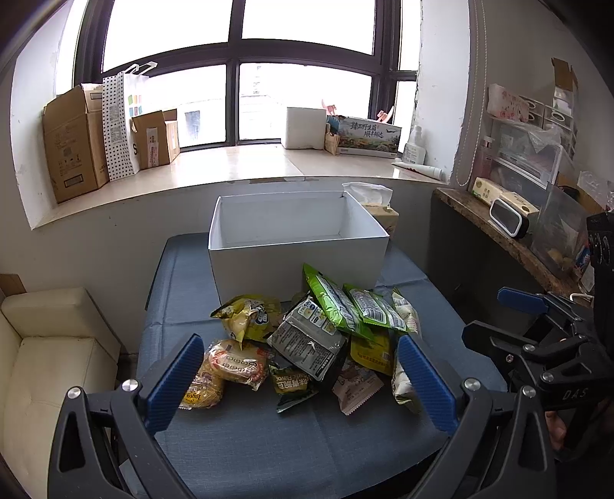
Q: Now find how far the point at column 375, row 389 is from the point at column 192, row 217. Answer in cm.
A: 55.1 cm.
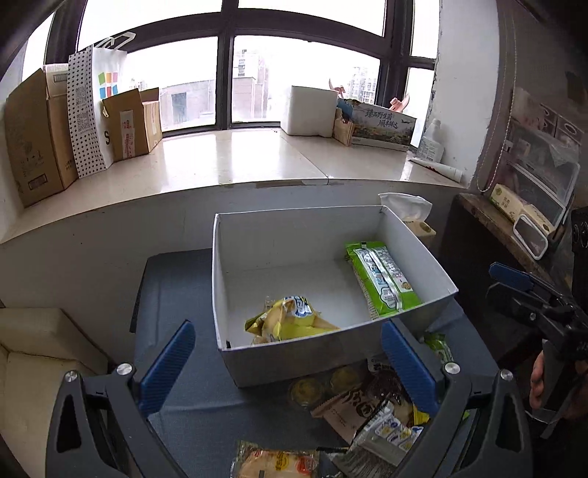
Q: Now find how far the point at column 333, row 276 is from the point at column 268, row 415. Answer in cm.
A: 25.3 cm.
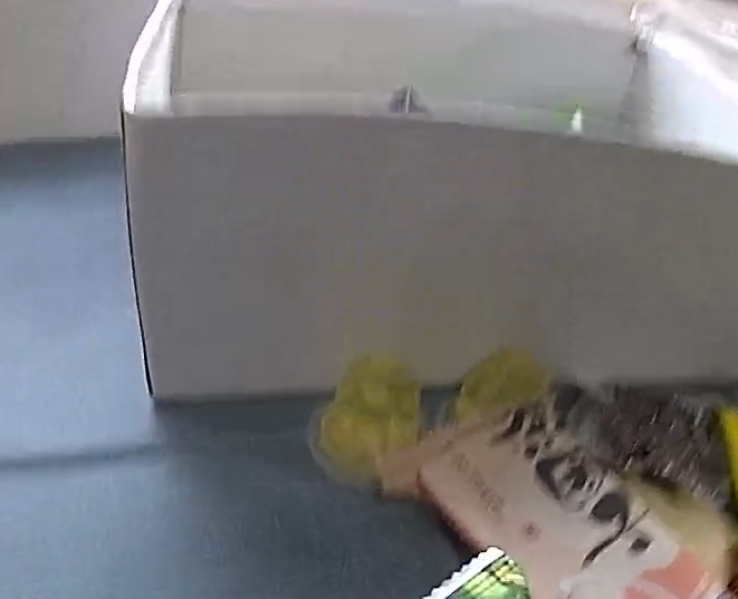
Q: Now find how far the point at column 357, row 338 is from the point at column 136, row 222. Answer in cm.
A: 9.3 cm.
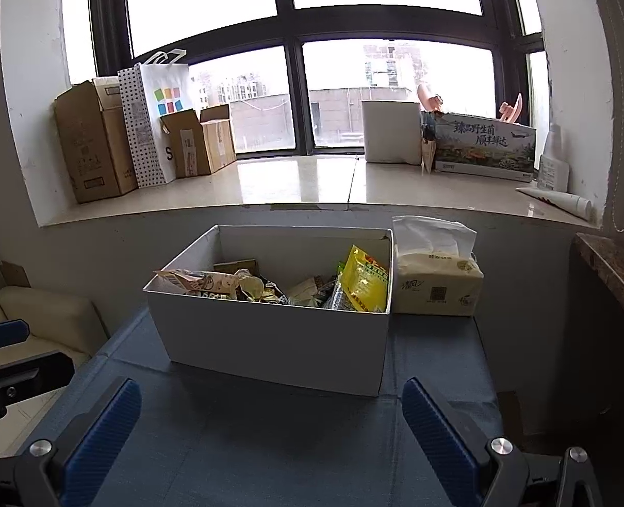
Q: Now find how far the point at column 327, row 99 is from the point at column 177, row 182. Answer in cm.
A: 56.5 cm.
